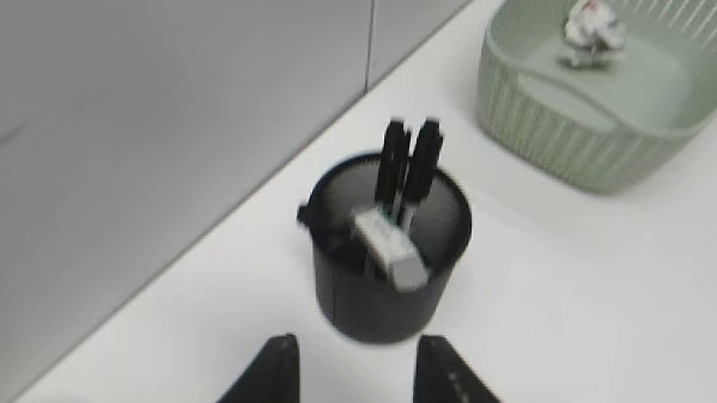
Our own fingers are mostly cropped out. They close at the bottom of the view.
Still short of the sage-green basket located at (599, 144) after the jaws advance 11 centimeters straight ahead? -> Yes.
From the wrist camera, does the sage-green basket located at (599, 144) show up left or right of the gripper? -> I'm going with right.
